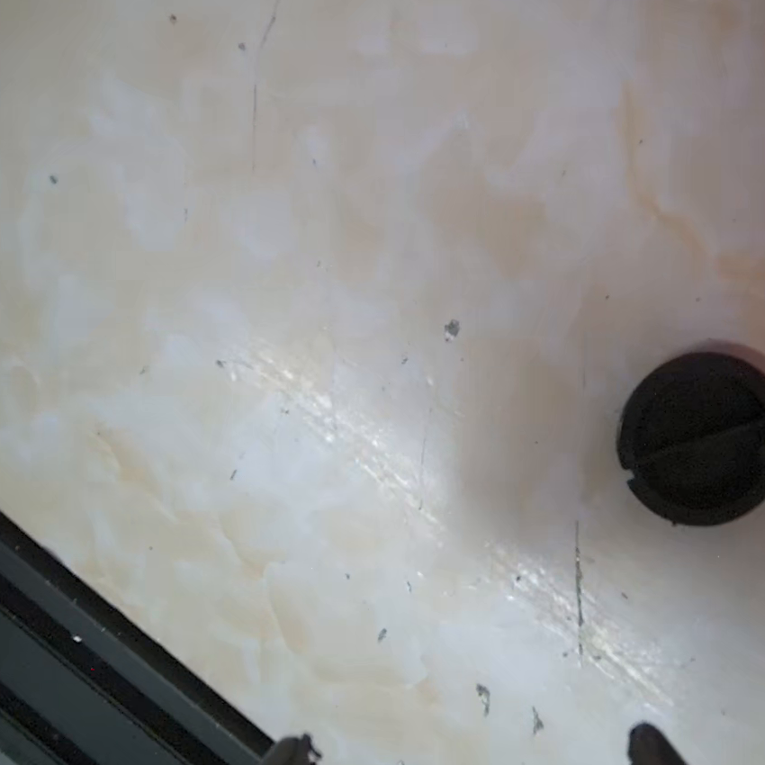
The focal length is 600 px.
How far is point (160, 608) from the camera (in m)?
0.170
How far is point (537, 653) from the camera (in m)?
0.153
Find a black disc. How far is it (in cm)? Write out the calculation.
Position in the image: (703, 447)
Opposite edges: (682, 356), (722, 522)
Apparent span = √((722 - 682)² + (522 - 356)²) = 171 px
Actual span ≈ 3.5 cm
Distance from the camera = focal length × actual span / apparent span = 600 × 3.5 / 171 = 12.3 cm
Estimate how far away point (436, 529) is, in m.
0.152
